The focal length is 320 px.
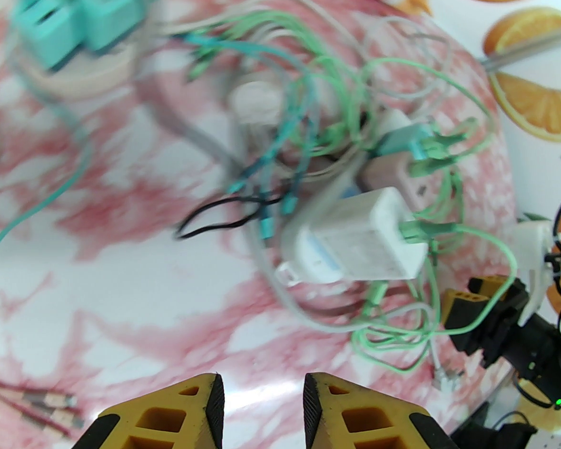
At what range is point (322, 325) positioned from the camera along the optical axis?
9.56 inches

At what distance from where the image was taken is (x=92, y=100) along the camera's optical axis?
173mm

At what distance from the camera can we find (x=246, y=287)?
21.9cm

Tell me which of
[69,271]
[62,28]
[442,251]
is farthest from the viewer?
[442,251]

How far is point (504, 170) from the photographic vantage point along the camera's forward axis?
51.8cm

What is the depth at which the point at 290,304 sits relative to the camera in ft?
0.758

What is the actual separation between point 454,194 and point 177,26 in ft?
1.229

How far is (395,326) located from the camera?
29.2 centimetres

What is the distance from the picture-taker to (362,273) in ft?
0.686

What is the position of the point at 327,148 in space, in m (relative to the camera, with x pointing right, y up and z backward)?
(0.038, 0.061, -0.252)

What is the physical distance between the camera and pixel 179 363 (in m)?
0.189

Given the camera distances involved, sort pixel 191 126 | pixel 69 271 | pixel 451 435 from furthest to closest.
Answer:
pixel 451 435
pixel 191 126
pixel 69 271

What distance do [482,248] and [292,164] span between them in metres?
0.358

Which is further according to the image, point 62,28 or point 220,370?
point 220,370

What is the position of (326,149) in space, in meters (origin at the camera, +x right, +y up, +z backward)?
(0.037, 0.059, -0.250)

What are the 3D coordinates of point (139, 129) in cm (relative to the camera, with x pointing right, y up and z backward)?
(-9.2, 6.3, -19.0)

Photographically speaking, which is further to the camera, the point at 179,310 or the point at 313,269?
the point at 313,269

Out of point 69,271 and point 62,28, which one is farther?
point 69,271

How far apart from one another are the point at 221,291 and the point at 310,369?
0.334ft

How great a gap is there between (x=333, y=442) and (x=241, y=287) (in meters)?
0.166

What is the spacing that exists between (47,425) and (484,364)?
1.204ft

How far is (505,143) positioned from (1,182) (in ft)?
2.618

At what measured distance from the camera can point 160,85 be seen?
0.654ft
